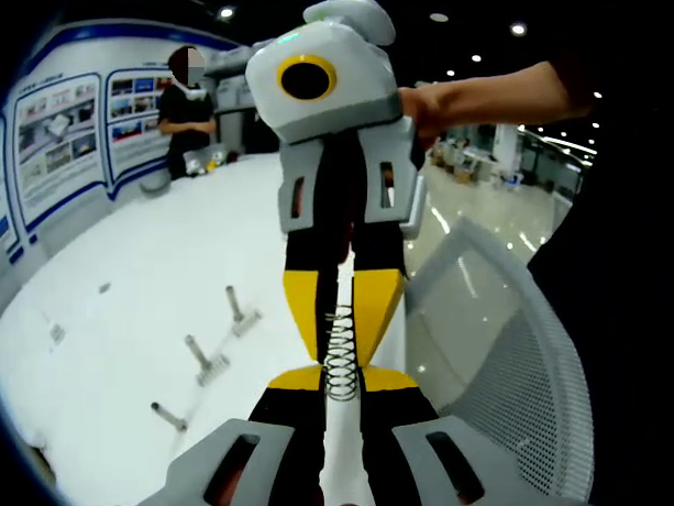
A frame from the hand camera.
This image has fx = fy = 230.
Prompt: The surface at (453, 350) closer than the surface at (216, 384)? Format: JSON
Response: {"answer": false}

Prompt: I want to know how far the surface at (527, 297) is from the camera. (in cm) Format: JSON
Response: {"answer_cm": 18.6}

Prompt: Say whether the surface at (319, 278) sits closer to the lens than the surface at (159, 127) does. Format: JSON
Response: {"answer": true}

Prompt: Which is nearer to us in this shot, the surface at (232, 332) or the surface at (420, 135)? Format: JSON
Response: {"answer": "surface at (420, 135)"}

Prompt: Estimate how far the surface at (527, 297) lies from the surface at (319, 278) in the physical scene. (in cm) Format: JSON
Response: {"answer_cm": 22.8}

